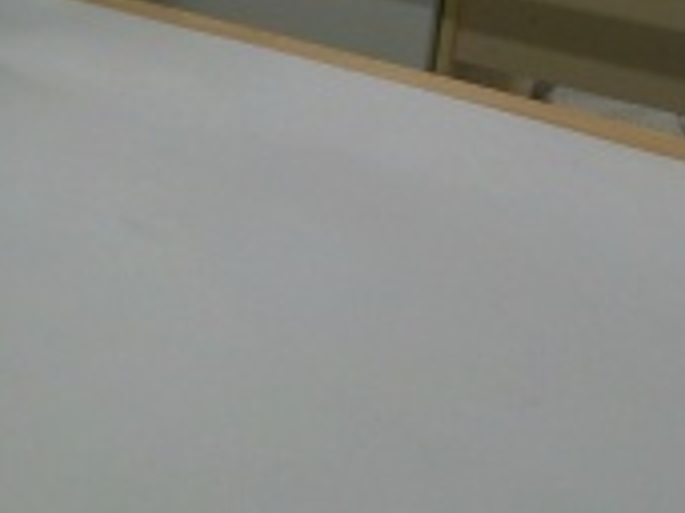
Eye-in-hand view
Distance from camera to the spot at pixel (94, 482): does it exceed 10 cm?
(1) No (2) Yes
2

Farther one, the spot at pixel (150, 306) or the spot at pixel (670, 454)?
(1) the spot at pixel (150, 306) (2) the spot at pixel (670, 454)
1

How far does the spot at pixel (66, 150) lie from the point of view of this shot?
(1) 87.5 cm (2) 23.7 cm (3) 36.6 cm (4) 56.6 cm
3

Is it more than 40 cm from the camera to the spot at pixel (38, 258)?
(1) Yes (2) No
2

